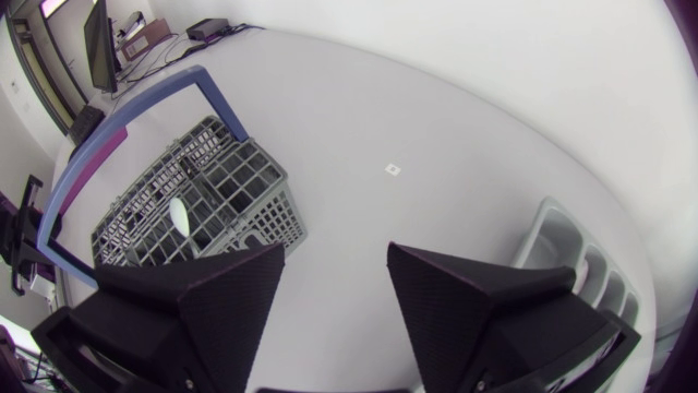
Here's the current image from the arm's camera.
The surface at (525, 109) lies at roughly 37 centimetres from the camera.
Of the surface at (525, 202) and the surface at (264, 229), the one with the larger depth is the surface at (525, 202).
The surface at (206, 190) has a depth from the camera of 19 centimetres.
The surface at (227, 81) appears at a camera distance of 53 centimetres.
